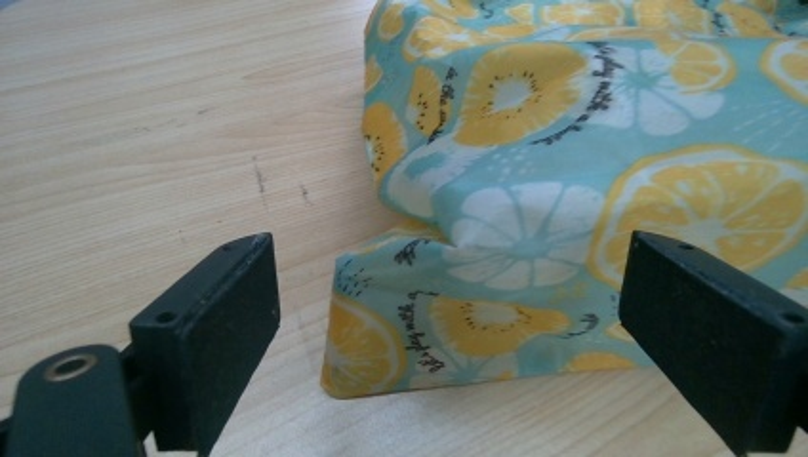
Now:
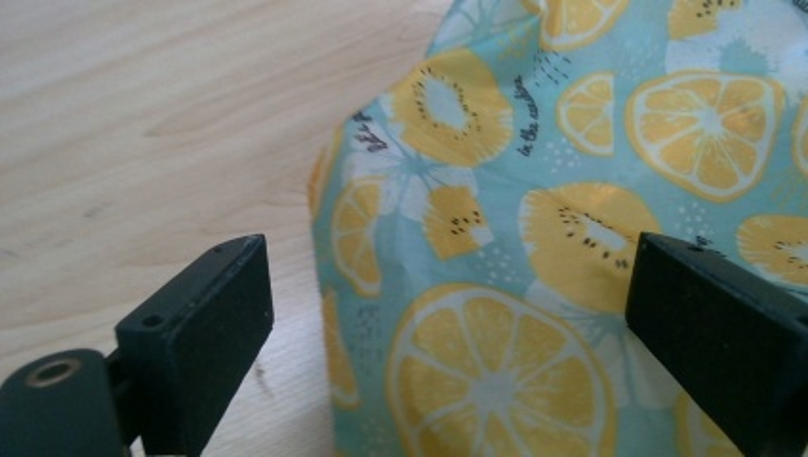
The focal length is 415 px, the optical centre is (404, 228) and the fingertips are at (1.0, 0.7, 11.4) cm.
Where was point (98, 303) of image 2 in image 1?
[199, 154]
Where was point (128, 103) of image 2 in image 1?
[233, 64]
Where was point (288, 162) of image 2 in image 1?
[337, 92]
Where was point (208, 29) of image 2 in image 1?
[290, 33]
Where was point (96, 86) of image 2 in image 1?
[213, 55]
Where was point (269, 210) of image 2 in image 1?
[321, 114]
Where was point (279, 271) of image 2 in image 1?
[324, 143]
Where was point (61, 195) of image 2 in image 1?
[183, 103]
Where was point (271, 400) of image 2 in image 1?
[312, 207]
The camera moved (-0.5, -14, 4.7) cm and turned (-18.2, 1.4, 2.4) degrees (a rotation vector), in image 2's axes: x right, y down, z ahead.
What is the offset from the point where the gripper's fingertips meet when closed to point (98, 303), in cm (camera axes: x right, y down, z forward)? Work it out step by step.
In image 1: (199, 154)
Lens distortion: small
With the camera's turn undone = (199, 154) rotated by (18.2, -1.4, -2.4) degrees = (155, 13)
Shift in y = 13 - 303 = -290 px
Pixels from centre = 13 - 228 = -215 px
Depth = (focal length · move down - pixels from centre · move ahead) / shift = (415 · (-14) - (-215) · 4.7) / (-290) = (-5810 - (-1010.5)) / (-290) = -4799.5 / (-290) = 16.6 cm
Right of the camera ≈ -12.4 cm
Down from the camera ≈ 3.0 cm
From the fingertips = (right, down, depth) - fingertips = (-12.4, 3.0, 16.6) - (1.0, 0.7, 11.4) = (-13.4, 2.3, 5.2) cm
Is that point where the fingertips would close? no
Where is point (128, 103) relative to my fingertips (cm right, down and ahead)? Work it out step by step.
In image 1: (233, 64)
Lens distortion: small
With the camera's turn undone = (233, 64) rotated by (18.2, -1.4, -2.4) degrees = (172, -111)
Shift in y = -111 - 103 = -214 px
Pixels from centre = -111 - 228 = -339 px
Depth = (focal length · move down - pixels from centre · move ahead) / shift = (415 · (-14) - (-339) · 4.7) / (-214) = (-5810 - (-1593.3)) / (-214) = -4216.7 / (-214) = 19.7 cm
Right of the camera = (x - centre x) · depth / focal length = (128 - 404) · 19.7 / 415 = -13.1 cm
Down from the camera = (y - centre y) · depth / focal length = (103 - 228) · 19.7 / 415 = -5.9 cm
From the fingertips = (right, down, depth) - fingertips = (-13.1, -5.9, 19.7) - (1.0, 0.7, 11.4) = (-14.1, -6.6, 8.3) cm
Is that point where the fingertips would close? no
